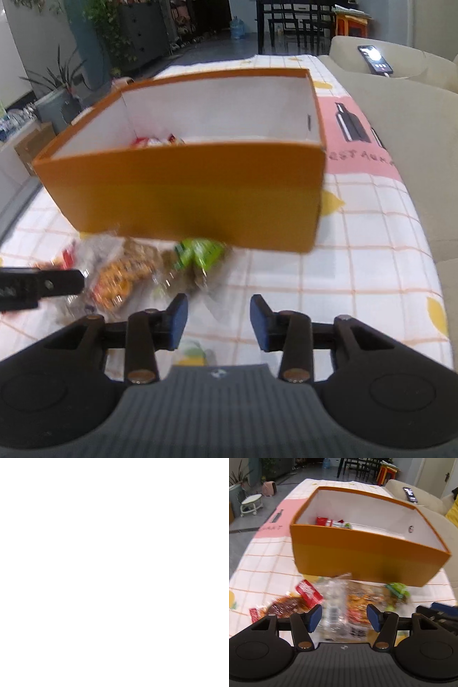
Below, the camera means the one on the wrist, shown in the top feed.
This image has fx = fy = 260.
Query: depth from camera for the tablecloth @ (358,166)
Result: 31.9 centimetres
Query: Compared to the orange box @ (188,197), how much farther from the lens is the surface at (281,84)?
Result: 9.7 centimetres
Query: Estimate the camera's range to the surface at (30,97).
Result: 144.6 centimetres
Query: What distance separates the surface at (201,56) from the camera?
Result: 289.4 centimetres
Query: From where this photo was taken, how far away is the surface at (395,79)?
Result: 59.9 centimetres
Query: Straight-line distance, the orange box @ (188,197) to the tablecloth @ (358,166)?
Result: 23.8 centimetres
